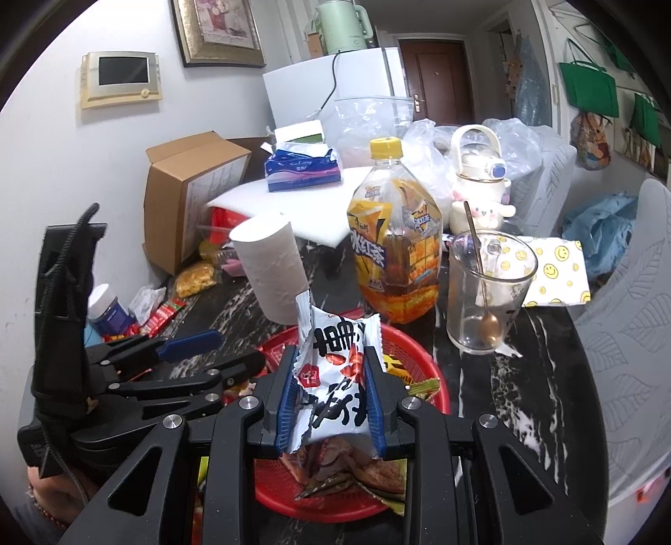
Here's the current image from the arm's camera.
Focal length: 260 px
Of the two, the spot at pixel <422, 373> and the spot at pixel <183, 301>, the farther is the spot at pixel <183, 301>.
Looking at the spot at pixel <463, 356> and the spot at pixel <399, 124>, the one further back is the spot at pixel <399, 124>.
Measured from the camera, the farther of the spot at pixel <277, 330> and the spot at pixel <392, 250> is the spot at pixel <277, 330>.
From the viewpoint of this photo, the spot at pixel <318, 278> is 40 centimeters away.
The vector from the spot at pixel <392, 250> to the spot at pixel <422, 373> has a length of 11 centimeters.
